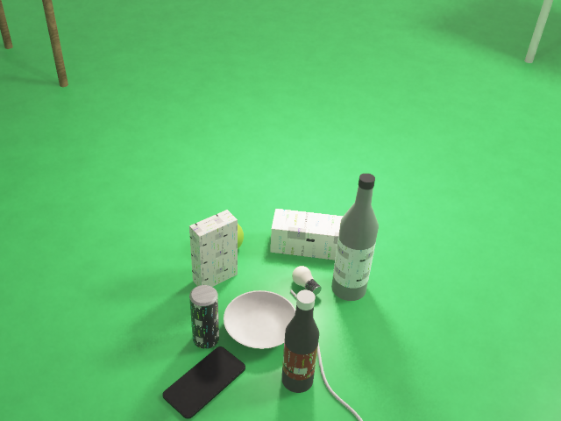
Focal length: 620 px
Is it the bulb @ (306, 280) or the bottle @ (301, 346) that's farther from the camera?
The bulb
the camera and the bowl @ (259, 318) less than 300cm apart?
Yes
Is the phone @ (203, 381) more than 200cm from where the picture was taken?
No
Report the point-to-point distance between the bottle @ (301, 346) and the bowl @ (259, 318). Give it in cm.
23cm
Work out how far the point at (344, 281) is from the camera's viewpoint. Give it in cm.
130cm
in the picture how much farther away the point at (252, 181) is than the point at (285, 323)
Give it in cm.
38cm
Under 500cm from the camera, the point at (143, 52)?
Yes
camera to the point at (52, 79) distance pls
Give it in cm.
203cm
